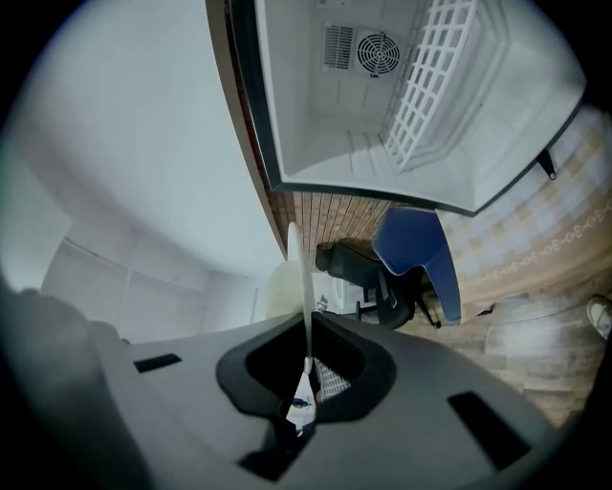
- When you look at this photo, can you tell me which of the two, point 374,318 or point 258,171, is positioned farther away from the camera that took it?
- Point 374,318
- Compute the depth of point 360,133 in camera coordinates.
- Around 26.4 centimetres
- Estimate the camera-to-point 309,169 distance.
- Around 21.4 centimetres
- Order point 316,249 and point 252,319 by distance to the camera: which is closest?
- Point 316,249
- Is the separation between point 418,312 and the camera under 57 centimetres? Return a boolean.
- False
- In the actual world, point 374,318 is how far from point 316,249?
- Around 109.1 centimetres
